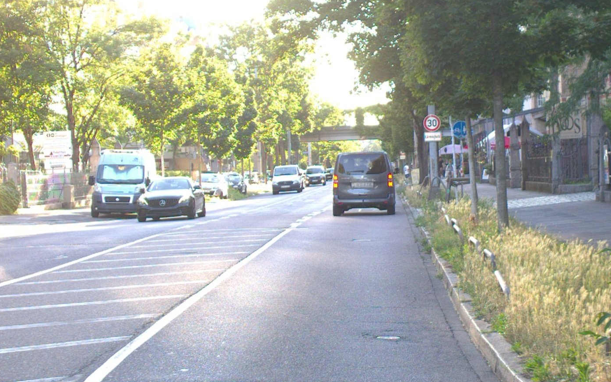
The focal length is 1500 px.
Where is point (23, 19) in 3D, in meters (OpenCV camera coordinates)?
(-14.76, -8.91, 78.67)

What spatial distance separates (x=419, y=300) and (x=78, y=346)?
17.6 ft

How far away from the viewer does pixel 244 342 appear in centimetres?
1331

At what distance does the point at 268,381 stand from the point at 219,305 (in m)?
5.61

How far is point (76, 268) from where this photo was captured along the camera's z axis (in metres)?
22.8

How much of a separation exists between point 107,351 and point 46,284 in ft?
25.5

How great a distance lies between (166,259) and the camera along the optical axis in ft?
81.5

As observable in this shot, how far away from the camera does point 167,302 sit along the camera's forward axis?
17.0 m

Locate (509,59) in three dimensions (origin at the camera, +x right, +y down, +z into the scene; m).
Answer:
(2.91, -1.87, 21.38)

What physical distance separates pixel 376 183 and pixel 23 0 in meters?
40.8

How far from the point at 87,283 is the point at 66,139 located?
2022 inches

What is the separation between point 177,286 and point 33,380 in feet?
26.8

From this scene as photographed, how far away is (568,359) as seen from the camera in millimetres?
10389

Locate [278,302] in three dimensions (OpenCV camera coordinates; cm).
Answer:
(-31, 125, 1690)

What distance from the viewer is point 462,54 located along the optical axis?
2154 cm

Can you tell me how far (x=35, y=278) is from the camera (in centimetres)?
2107

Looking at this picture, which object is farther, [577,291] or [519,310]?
[577,291]

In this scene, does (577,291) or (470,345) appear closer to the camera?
(470,345)

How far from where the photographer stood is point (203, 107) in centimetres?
6888

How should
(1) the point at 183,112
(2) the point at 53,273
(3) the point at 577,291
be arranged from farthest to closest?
(1) the point at 183,112, (2) the point at 53,273, (3) the point at 577,291

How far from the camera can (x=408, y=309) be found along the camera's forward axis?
53.6 feet

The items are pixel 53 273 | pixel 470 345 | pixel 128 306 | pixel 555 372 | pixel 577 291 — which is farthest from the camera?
pixel 53 273

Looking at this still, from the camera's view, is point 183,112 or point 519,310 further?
point 183,112
